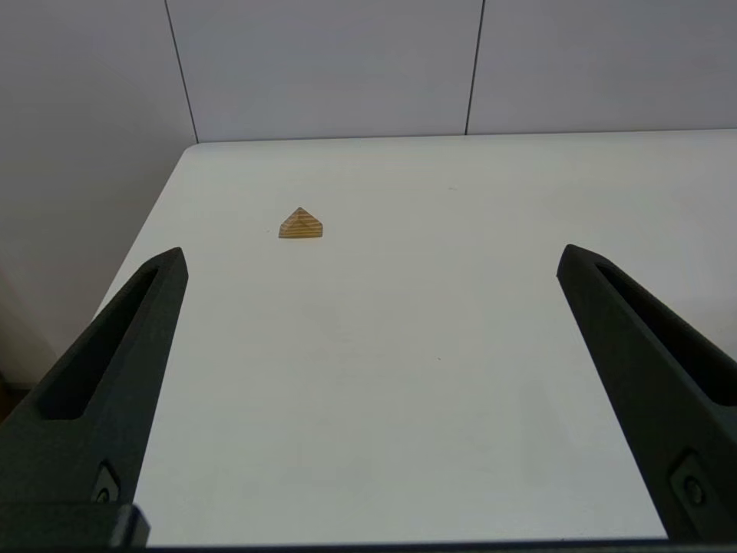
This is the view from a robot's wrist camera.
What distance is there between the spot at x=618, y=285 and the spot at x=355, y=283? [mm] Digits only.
385
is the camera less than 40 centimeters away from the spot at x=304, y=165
No
